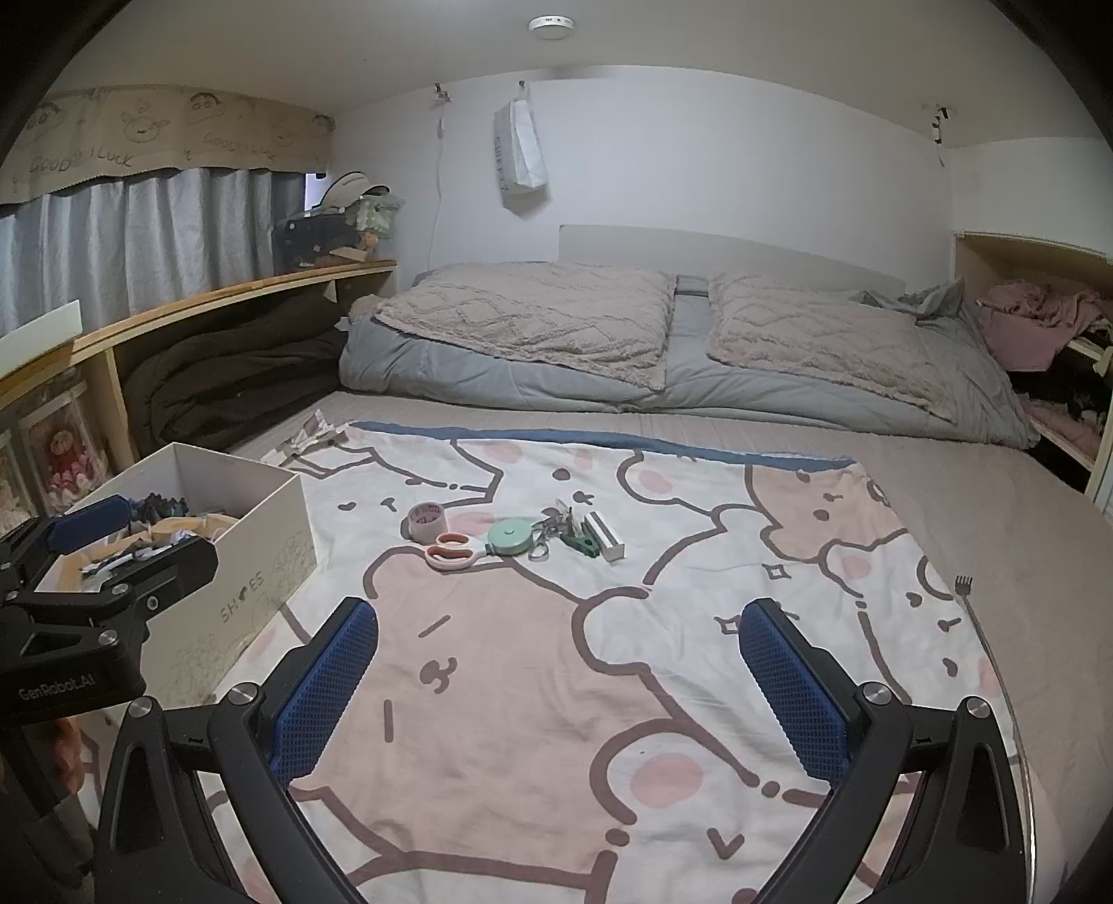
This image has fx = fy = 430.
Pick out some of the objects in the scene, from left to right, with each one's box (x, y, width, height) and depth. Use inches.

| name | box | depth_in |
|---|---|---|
| white cardboard box | [80, 444, 237, 265] | 12.9 |
| brown blanket | [124, 289, 222, 166] | 22.5 |
| cartoon bear blanket | [220, 424, 796, 480] | 10.3 |
| beige pillow | [376, 261, 299, 129] | 36.0 |
| tape roll | [405, 502, 43, 43] | 18.8 |
| scissors | [424, 533, 68, 39] | 17.6 |
| green tape measure | [487, 518, 46, 38] | 18.1 |
| white paper bag | [494, 96, 54, 98] | 37.8 |
| bunch of keys | [527, 499, 73, 62] | 19.2 |
| beige pillow | [708, 274, 248, 149] | 34.1 |

